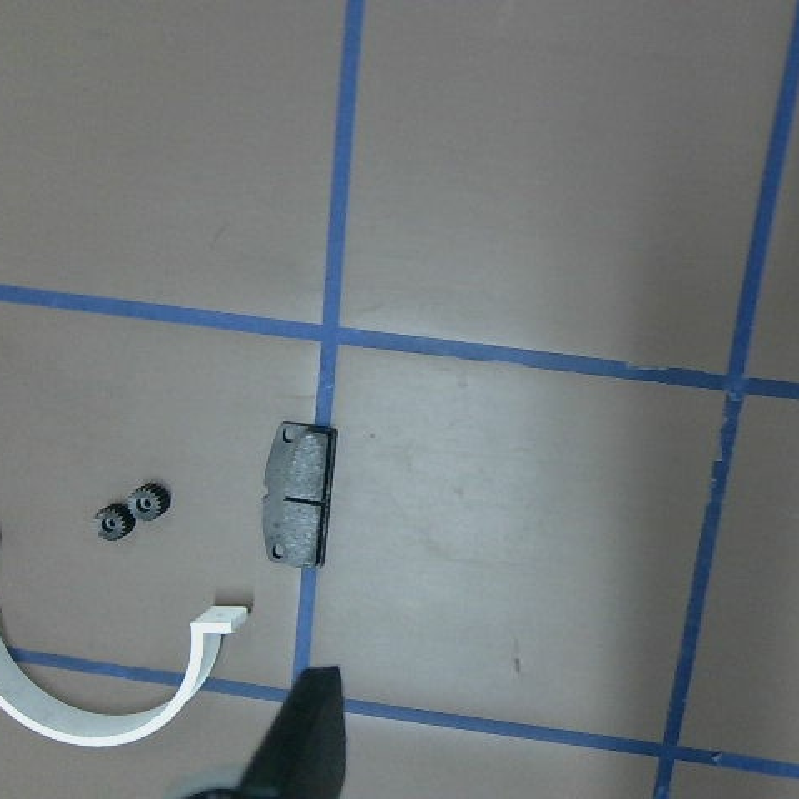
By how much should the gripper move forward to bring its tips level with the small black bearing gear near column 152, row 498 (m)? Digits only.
0.308
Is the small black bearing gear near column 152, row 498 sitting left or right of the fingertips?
left
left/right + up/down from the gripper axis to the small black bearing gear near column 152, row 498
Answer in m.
0.236 left, 0.037 down
